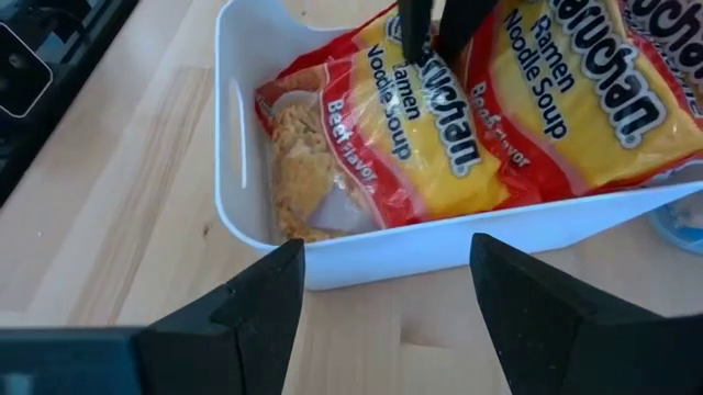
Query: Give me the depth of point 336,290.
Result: 18.4 cm.
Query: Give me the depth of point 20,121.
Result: 21.4 cm.
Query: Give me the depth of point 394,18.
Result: 17.7 cm.
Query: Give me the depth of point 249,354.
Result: 6.5 cm.
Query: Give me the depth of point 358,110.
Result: 16.8 cm.
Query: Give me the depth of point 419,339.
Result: 17.3 cm.
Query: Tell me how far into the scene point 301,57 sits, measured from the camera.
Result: 20.3 cm.
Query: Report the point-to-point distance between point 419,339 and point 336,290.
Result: 4.7 cm.
